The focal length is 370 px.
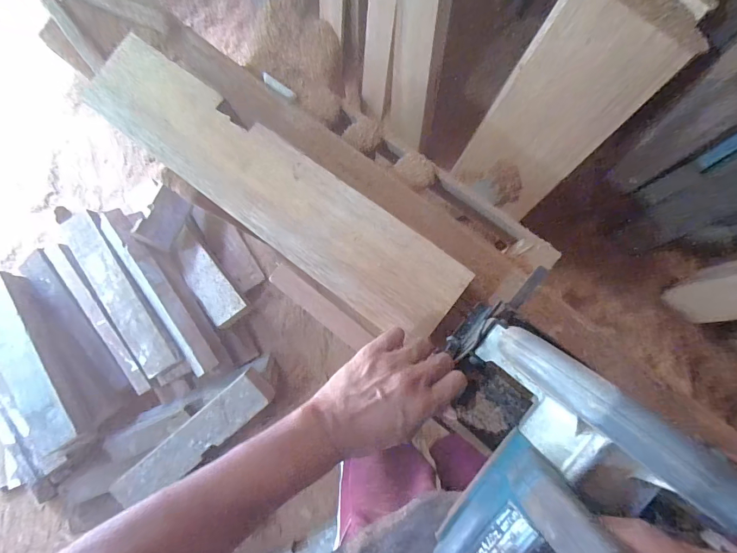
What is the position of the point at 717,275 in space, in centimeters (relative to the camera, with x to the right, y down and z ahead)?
(87.1, -0.3, 93.3)

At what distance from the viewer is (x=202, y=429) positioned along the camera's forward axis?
3.506ft

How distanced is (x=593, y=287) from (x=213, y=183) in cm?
98.2

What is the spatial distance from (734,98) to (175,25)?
0.958 m

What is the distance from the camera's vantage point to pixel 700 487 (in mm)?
217

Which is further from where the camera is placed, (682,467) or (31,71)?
(31,71)

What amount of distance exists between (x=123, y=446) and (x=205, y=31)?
1386 millimetres

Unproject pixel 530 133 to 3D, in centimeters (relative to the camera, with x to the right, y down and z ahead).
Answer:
(34.7, -30.7, 80.2)

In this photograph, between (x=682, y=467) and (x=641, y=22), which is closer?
(x=682, y=467)

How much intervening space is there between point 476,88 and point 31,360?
1.418 m

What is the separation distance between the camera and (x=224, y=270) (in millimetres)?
1180

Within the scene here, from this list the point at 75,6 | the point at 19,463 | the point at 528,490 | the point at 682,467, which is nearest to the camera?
the point at 682,467

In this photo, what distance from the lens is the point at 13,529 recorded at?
4.060 ft

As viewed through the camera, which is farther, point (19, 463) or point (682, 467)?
point (19, 463)

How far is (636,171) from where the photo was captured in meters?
0.901

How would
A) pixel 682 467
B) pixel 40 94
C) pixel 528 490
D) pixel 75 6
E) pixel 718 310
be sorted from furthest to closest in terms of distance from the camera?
pixel 40 94 > pixel 718 310 > pixel 75 6 > pixel 528 490 > pixel 682 467

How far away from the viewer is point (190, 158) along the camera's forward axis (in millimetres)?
472

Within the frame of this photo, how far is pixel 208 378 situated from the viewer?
1.160m

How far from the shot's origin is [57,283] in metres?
1.154

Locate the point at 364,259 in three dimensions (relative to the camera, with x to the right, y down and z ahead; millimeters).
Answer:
(-5, -19, 427)

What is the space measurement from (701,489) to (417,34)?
87.3cm

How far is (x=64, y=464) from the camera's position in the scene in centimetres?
111.7

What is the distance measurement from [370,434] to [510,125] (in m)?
0.757
